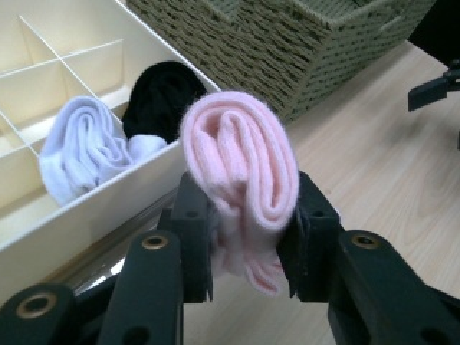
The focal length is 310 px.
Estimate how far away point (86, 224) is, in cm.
17.9
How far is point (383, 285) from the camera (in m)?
0.057
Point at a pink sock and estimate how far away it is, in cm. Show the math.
Pixel: (236, 147)
Opposite edges: (213, 202), (298, 180)
Apparent span = sqrt((298 - 213)^2 + (202 - 180)^2) = 88 px
Actual span ≈ 2.4 cm
Depth = focal length * actual span / apparent span = 310 * 2.4 / 88 = 8.5 cm
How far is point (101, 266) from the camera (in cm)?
20.7
